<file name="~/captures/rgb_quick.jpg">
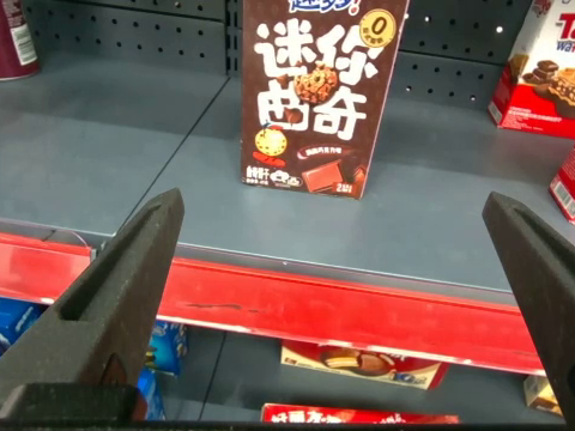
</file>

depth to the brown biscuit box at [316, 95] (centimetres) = 24.6
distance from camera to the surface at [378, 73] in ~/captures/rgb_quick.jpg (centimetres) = 23.3
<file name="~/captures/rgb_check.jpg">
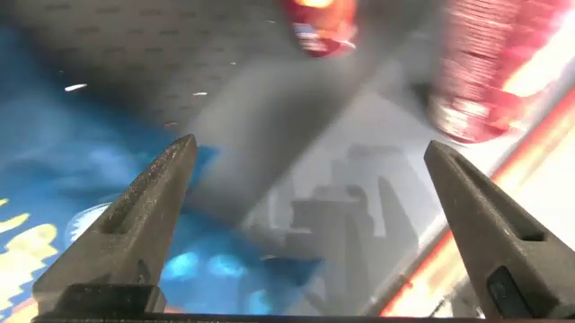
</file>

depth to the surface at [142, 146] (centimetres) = 23.8
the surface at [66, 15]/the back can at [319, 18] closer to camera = surface at [66, 15]
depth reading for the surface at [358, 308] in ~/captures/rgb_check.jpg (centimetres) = 22.2
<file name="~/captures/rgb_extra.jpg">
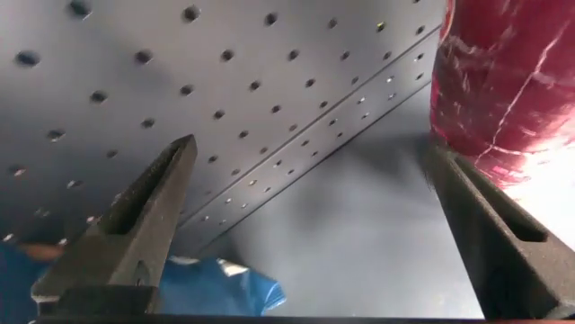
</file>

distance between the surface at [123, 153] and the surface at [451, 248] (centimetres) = 20.4
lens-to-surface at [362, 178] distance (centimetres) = 23.1
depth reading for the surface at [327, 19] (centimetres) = 14.4
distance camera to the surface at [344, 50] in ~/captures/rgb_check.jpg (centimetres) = 31.6
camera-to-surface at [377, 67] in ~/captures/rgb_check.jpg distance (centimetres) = 29.2
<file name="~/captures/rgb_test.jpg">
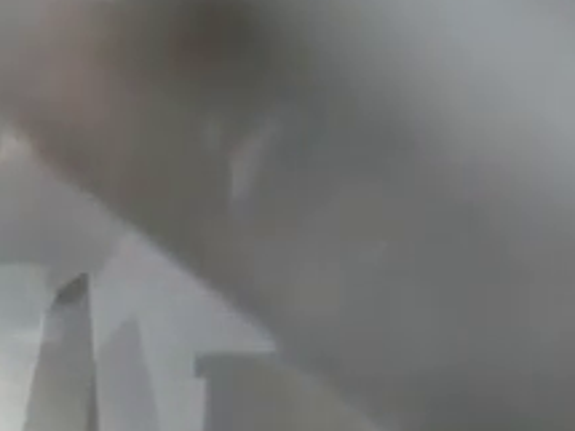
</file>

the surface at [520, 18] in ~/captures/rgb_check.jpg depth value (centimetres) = 12.8
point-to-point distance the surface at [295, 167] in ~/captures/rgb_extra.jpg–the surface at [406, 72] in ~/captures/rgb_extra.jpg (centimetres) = 10.7
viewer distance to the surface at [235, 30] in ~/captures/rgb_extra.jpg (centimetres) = 12.5
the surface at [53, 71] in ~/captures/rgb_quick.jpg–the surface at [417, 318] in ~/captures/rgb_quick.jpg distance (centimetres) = 44.9
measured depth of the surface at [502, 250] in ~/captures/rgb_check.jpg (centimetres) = 7.5
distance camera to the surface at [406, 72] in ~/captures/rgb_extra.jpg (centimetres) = 21.0
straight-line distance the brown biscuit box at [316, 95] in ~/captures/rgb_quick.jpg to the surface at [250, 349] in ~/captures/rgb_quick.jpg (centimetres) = 50.7
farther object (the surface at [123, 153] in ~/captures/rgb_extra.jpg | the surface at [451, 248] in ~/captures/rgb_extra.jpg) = surface at [451, 248] in ~/captures/rgb_extra.jpg
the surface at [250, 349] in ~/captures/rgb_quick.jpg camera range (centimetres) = 64.9
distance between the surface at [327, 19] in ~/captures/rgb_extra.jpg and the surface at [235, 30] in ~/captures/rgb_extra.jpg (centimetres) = 4.8
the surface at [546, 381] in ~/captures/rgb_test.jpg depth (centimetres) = 23.6
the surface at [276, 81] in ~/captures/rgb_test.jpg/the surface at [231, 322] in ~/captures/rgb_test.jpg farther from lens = surface at [276, 81] in ~/captures/rgb_test.jpg
